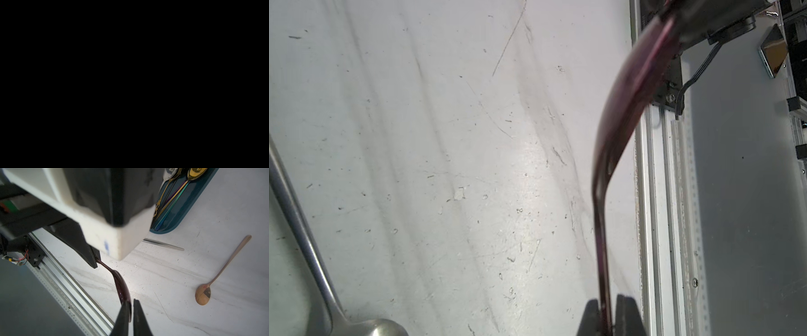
Input: Tell me the distance from the viewpoint to point 373,45.
Output: Roughly 8.9 inches.
Input: Estimate the distance from the camera to point 353,60.
Output: Roughly 8.7 inches.
Input: Of point 317,202 and point 531,312, which has the smaller depth?
Output: Point 317,202.
Input: How far is point 364,40 from me, looking through this camera?
Output: Roughly 8.8 inches.
Input: Tell me the distance between point 364,40 and point 322,297.
Output: Roughly 5.7 inches.
Input: Find the distance between point 322,297 and the camera.
Output: Roughly 8.0 inches.
